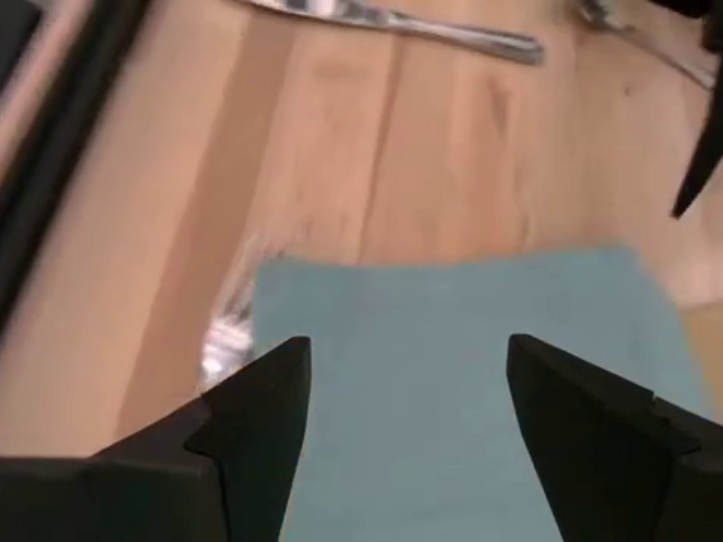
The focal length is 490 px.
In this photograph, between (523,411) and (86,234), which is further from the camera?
(86,234)

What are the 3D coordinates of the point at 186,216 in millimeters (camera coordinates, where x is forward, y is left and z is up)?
(236, 84, 26)

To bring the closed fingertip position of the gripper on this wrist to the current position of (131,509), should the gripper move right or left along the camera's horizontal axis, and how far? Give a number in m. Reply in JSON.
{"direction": "left", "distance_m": 0.030}

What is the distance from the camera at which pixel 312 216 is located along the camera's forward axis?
251mm

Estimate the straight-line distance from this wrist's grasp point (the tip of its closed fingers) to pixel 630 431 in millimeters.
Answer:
51

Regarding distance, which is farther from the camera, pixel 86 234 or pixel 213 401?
pixel 86 234

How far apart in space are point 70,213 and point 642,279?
0.306 m

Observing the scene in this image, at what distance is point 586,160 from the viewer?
1.011 ft

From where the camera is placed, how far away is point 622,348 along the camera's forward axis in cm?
26.2

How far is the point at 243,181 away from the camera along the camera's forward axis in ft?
0.817

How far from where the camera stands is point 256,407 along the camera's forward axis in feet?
0.232

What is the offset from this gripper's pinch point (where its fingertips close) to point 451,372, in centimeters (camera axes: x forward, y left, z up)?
(12.7, -3.2, -2.9)

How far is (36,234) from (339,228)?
136 mm

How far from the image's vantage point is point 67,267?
215 millimetres

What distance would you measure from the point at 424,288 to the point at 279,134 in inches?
4.45

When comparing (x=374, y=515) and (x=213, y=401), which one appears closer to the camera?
(x=213, y=401)

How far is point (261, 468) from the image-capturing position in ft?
0.234

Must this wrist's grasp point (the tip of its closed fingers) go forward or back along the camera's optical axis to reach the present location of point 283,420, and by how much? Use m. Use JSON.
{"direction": "back", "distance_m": 0.027}

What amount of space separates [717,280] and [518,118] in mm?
159

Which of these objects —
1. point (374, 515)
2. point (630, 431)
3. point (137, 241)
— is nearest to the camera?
point (630, 431)

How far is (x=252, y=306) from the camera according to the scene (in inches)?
8.91

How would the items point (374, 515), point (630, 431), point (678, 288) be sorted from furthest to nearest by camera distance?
point (678, 288) → point (374, 515) → point (630, 431)

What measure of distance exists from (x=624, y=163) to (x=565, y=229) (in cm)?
7.6

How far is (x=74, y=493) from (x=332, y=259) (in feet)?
0.692

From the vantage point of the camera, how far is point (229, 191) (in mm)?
245

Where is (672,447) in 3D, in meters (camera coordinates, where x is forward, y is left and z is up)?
(0.059, -0.038, -0.022)

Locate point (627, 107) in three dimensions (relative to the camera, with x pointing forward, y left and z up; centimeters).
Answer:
(33.5, -18.5, 11.4)
